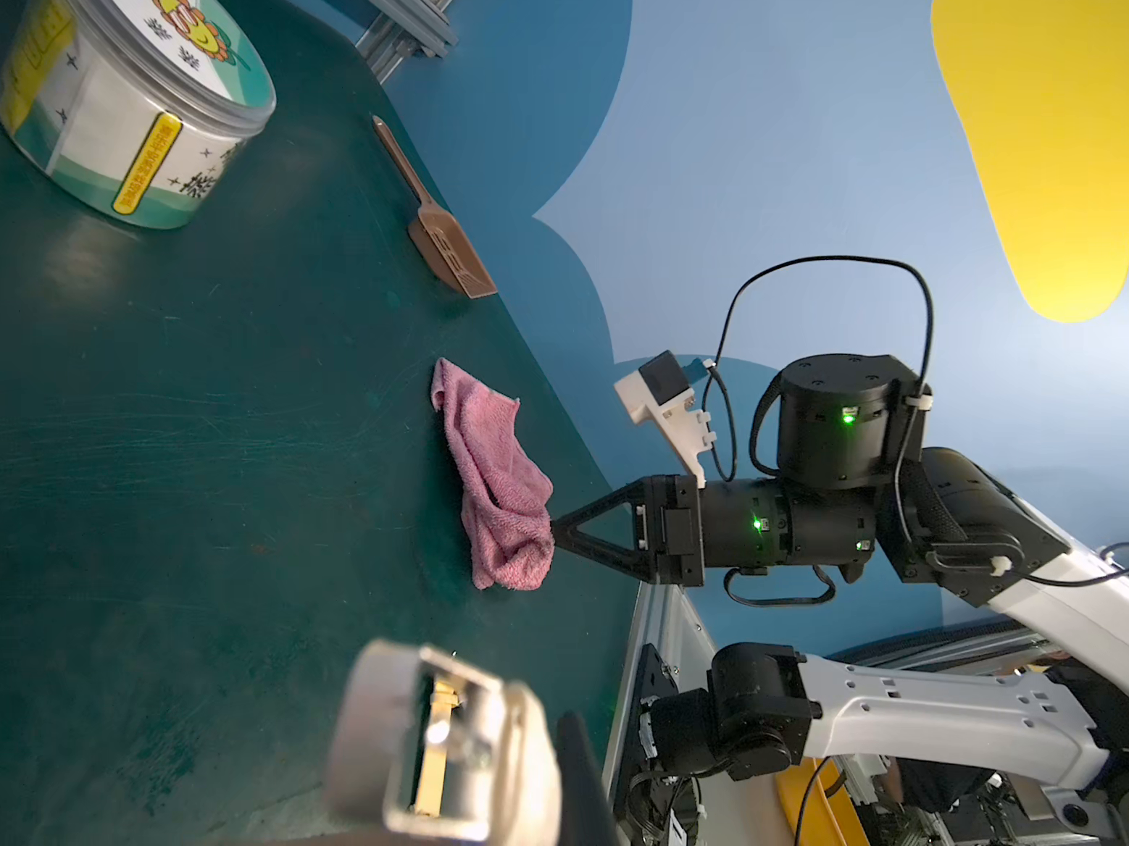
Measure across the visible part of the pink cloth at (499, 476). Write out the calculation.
Actual span ≈ 16.8 cm
Endpoints: (477, 380), (525, 589)
Span in pixels = √((525 - 477)² + (589 - 380)²) = 214 px
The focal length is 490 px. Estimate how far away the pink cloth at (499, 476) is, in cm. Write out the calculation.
Distance from the camera = focal length × actual span / span in pixels = 490 × 16.8 / 214 = 38.5 cm
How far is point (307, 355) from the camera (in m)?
0.314
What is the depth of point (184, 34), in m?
0.211
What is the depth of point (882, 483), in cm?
28.0
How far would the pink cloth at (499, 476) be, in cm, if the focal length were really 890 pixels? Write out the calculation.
Distance from the camera = focal length × actual span / span in pixels = 890 × 16.8 / 214 = 69.9 cm
